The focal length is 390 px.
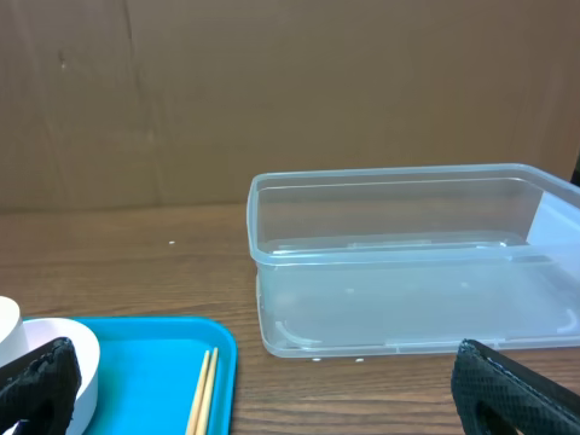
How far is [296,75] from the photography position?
553mm

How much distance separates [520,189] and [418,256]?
243 mm

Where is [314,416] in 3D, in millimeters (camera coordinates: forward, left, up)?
(288, -18, -146)

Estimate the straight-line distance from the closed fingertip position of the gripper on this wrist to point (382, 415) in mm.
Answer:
236

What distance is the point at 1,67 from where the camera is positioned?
0.51 m

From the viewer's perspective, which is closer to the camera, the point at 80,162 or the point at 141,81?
the point at 141,81

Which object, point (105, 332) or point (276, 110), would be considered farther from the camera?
point (276, 110)

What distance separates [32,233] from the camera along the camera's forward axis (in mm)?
550

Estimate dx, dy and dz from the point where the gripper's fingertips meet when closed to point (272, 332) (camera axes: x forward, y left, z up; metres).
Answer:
(0.237, 0.009, -0.063)

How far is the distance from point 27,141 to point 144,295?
343 mm

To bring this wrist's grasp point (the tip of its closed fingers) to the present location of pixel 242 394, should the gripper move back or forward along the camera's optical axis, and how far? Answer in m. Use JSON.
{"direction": "forward", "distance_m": 0.210}

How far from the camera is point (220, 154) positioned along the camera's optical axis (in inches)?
23.54

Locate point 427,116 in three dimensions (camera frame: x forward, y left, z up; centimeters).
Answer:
(59.5, -20.3, 15.0)

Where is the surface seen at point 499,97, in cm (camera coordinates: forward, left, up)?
(59.0, -30.5, 17.6)

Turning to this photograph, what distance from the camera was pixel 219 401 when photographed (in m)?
0.29

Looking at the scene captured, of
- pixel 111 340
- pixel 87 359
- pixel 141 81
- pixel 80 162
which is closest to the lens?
pixel 87 359

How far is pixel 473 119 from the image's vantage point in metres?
0.60

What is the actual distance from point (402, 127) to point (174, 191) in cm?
36.7

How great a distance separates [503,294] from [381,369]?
113 millimetres

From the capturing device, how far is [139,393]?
299 millimetres

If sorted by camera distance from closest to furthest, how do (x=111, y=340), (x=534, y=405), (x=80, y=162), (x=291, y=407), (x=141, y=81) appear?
(x=534, y=405), (x=291, y=407), (x=111, y=340), (x=141, y=81), (x=80, y=162)

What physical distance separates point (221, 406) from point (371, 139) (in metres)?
0.45

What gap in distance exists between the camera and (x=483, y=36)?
550mm

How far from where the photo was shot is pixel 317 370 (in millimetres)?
327

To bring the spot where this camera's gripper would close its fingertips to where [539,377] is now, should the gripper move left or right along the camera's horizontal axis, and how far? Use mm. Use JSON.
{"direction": "right", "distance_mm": 53}

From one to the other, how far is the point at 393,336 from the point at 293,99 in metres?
0.37

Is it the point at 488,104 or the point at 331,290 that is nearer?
the point at 331,290
